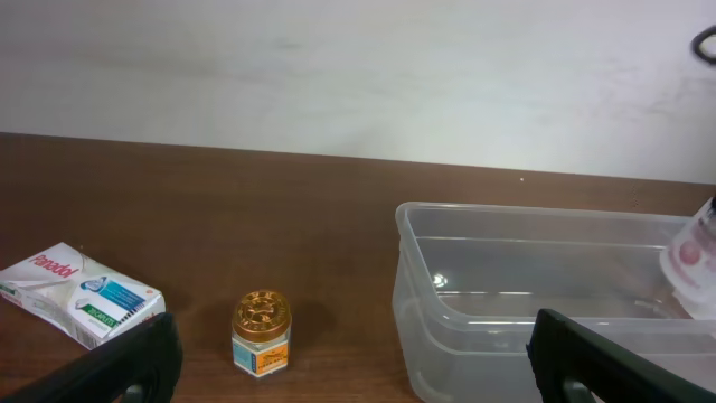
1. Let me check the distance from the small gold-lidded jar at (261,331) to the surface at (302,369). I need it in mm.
58
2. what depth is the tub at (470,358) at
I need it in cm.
22.8
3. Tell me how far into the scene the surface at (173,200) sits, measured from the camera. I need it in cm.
45.2
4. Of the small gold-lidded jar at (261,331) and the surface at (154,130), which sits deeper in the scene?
surface at (154,130)
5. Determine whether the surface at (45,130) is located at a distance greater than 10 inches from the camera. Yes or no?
yes
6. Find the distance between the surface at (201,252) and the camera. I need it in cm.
37.4
